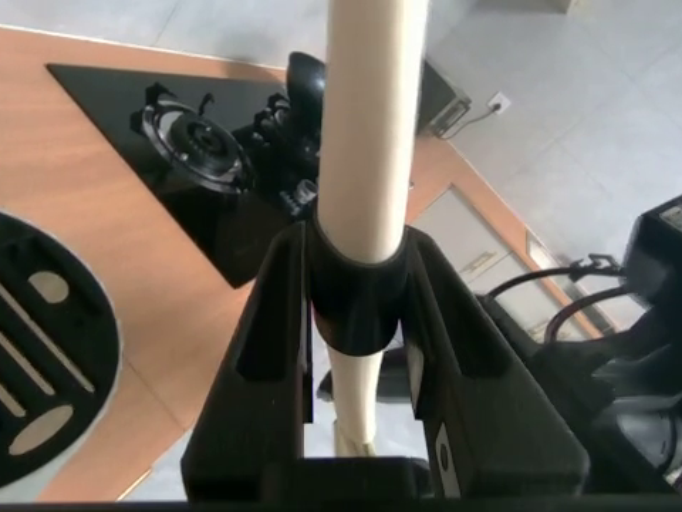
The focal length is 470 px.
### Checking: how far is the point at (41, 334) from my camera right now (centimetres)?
21.0

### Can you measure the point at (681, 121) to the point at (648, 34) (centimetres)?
30.7

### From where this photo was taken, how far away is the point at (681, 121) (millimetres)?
1601

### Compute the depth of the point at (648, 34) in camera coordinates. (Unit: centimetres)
155.8

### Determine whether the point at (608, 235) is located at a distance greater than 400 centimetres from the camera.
No.

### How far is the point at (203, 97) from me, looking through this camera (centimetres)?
76.0

